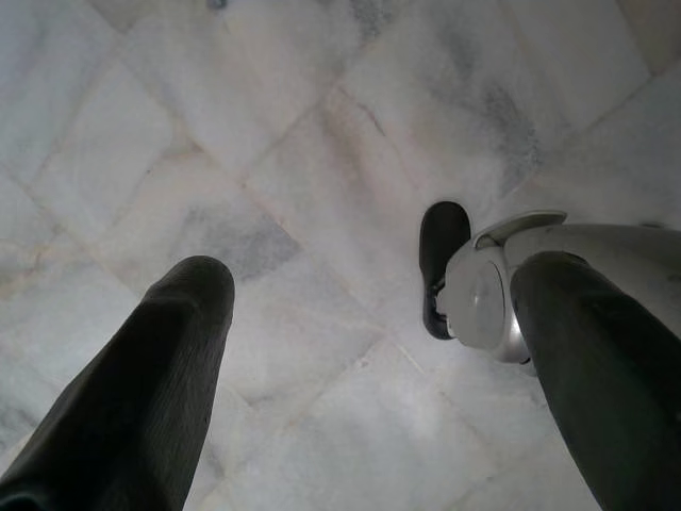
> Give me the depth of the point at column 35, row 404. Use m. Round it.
From where the picture was taken, the point at column 35, row 404 is about 0.65 meters away.
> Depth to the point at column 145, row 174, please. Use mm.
The point at column 145, row 174 is at a depth of 597 millimeters.
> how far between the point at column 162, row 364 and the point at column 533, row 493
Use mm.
In the real scene, the point at column 162, row 364 and the point at column 533, row 493 are separated by 692 millimeters, point to point.
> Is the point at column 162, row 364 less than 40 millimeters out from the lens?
No
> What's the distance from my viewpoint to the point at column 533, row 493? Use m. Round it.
The point at column 533, row 493 sits 0.60 meters from the camera.
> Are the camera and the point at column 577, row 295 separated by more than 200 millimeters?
No
